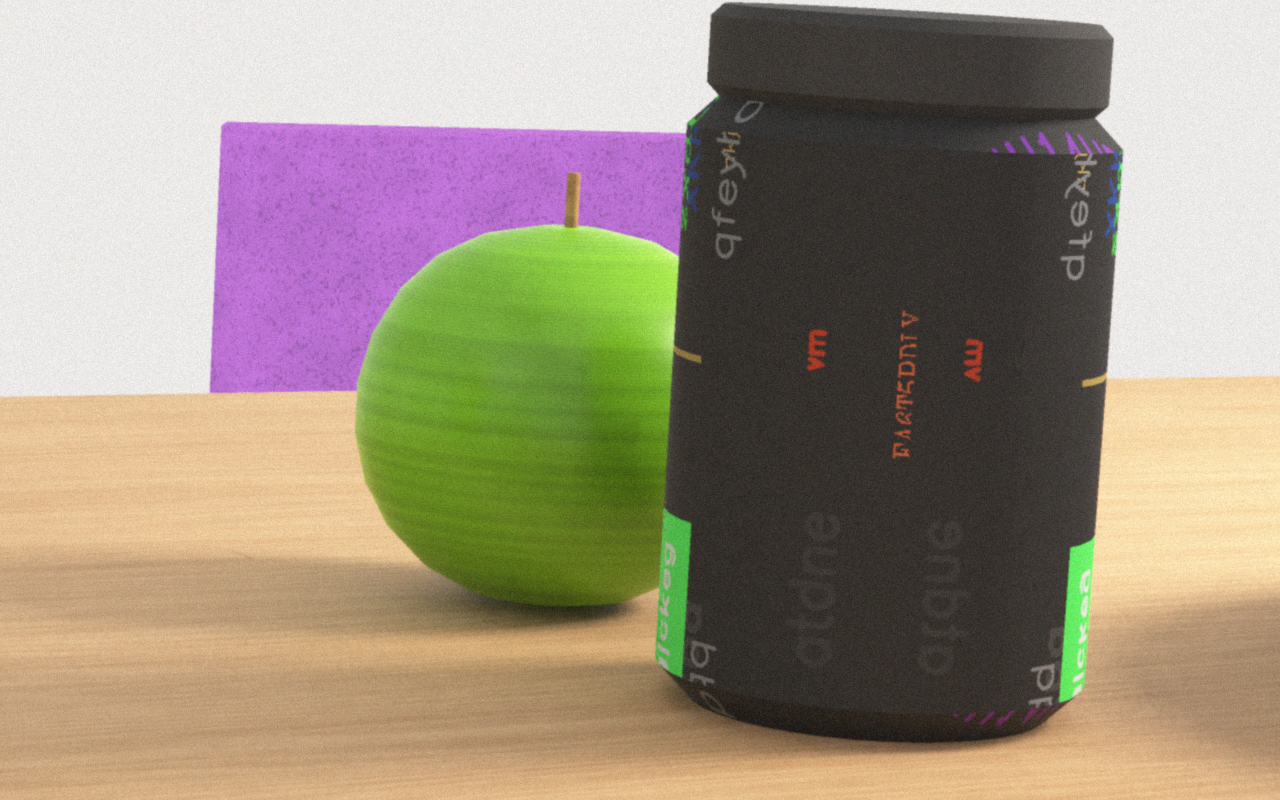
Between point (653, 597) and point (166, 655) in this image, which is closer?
point (166, 655)

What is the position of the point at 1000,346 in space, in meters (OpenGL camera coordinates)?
(0.057, 0.008, -0.596)

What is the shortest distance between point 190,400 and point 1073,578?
0.401 m

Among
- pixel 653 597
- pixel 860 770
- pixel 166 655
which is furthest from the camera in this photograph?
pixel 653 597

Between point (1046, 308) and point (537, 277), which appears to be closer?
point (1046, 308)

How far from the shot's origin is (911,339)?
1.944 feet

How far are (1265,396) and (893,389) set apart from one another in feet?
1.787

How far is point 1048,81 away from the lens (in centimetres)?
59.7

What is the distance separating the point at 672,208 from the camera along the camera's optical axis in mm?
3694

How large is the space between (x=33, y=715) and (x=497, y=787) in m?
0.080

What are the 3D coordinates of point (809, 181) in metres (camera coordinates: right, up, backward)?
(0.026, 0.034, -0.593)

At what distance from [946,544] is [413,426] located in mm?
124

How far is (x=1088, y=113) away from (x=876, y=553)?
79mm

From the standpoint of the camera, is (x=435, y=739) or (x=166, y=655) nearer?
(x=435, y=739)

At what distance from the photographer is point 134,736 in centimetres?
57.9

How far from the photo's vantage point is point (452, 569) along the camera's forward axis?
2.278 ft

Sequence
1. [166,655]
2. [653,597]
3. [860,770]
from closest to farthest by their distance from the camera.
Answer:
1. [860,770]
2. [166,655]
3. [653,597]

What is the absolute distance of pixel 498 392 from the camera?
26.52 inches

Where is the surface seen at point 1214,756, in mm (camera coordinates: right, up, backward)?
(92, -57, -610)

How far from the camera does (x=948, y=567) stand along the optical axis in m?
0.598

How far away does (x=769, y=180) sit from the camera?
0.597 m

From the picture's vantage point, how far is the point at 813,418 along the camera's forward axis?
597 millimetres

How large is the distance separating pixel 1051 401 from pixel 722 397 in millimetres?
52
